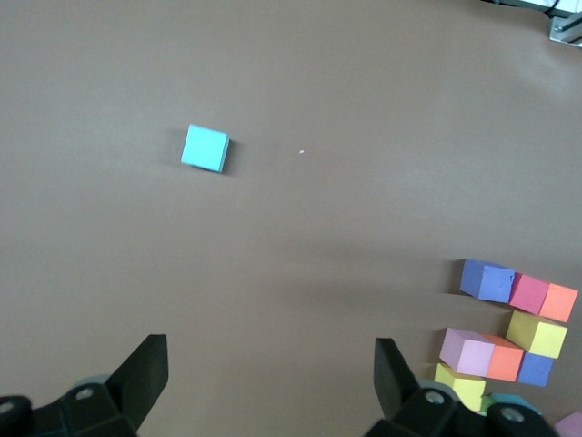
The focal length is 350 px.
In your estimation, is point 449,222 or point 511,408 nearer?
point 511,408

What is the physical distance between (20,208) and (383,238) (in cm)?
62.9

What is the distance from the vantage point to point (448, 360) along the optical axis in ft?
2.165

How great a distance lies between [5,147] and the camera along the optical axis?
57.2cm

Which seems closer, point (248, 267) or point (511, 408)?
point (511, 408)

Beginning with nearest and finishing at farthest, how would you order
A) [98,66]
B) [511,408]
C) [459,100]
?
[511,408], [98,66], [459,100]

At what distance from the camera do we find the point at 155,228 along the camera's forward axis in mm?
610

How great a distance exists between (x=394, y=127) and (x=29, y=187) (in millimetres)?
634

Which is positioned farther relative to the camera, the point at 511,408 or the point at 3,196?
the point at 3,196

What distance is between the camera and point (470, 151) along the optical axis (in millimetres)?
655

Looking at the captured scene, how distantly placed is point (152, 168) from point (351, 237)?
369 millimetres

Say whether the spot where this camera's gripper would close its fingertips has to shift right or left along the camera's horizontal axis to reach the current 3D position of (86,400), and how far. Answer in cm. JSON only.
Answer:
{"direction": "left", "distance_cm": 4.9}

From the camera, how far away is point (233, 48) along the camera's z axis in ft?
1.947

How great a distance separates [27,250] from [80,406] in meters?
0.629

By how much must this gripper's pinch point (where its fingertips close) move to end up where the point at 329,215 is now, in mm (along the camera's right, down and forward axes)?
(75, -75, 474)

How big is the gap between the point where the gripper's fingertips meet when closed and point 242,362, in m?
0.531

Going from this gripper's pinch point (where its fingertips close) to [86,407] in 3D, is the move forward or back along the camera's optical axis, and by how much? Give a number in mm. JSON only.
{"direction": "back", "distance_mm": 66}

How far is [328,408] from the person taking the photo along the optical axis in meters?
0.676

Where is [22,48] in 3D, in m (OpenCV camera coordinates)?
(-0.435, -0.278, 0.561)

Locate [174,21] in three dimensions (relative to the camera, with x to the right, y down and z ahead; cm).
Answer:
(-19.9, -33.3, 58.0)

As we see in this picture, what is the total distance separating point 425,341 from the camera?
2.242 ft

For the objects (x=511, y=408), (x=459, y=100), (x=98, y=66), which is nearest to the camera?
(x=511, y=408)

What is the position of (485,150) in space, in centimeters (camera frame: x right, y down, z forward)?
(35.9, -13.5, 65.8)

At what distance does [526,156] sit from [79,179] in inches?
31.95

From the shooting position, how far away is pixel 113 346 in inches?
24.50

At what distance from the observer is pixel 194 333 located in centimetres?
63.5

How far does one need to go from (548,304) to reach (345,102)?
52.0 centimetres
